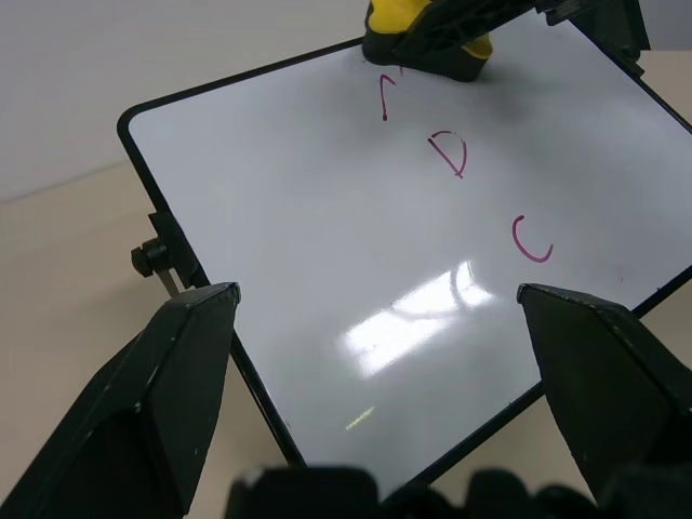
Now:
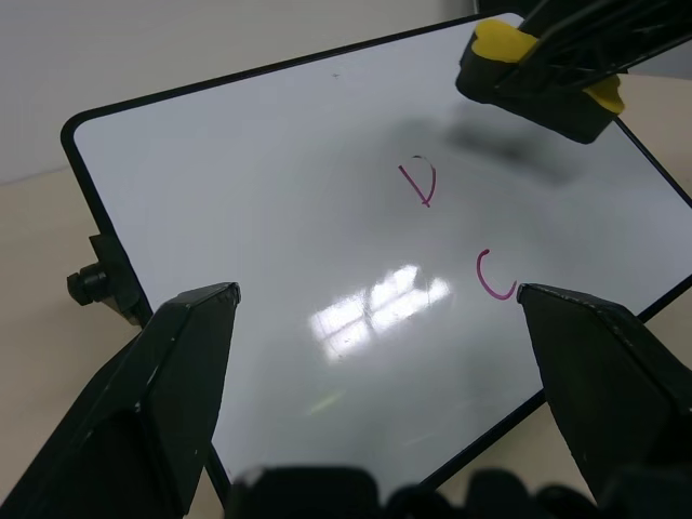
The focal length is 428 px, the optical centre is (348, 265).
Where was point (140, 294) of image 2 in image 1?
[196, 266]
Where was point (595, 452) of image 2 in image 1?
on the gripper
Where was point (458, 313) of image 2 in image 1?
[496, 275]
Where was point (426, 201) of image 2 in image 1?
[459, 173]
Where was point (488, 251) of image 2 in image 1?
[522, 217]
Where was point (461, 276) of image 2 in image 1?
[495, 246]
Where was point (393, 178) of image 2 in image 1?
[425, 153]
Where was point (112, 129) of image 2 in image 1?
[163, 120]
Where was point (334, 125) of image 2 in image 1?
[366, 107]
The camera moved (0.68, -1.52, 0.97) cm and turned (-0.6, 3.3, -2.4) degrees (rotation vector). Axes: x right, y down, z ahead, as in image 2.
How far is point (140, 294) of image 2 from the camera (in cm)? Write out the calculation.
In image 1: (196, 266)
Lens distortion: small
Without the rotation = (196, 266) rotated by (0.6, -3.3, 2.4) degrees = (168, 254)
Shift in y = 254 − 294 = -40 px
Pixels from centre = 254 − 265 = -11 px
Depth = (focal length × move down − pixels from centre × move ahead) ÷ shift = (428 × (-1.52) − (-11) × 0.97) ÷ (-40) = (-650.56 − (-10.67)) ÷ (-40) = -639.89 ÷ (-40) = 16.0 cm
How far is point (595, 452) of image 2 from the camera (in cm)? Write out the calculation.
In image 1: it moves with the camera, so can't triangulate
Depth by eye ≈ 7.5 cm
